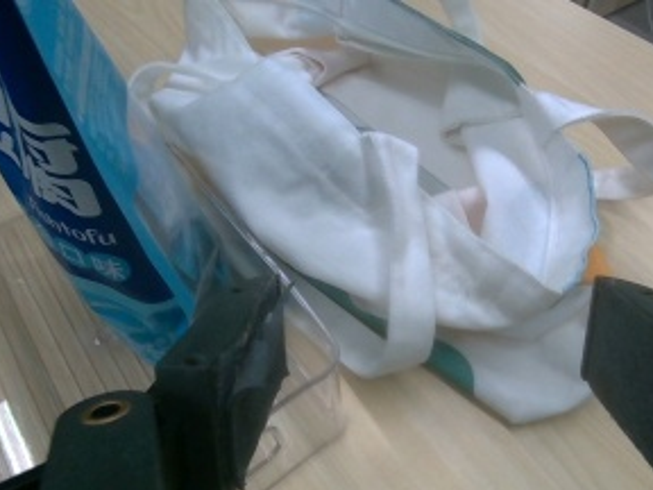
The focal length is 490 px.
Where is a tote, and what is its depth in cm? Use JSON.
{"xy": [375, 141], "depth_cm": 23.1}
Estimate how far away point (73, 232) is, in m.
0.165
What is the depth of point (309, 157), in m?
0.239
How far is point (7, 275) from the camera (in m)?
0.296
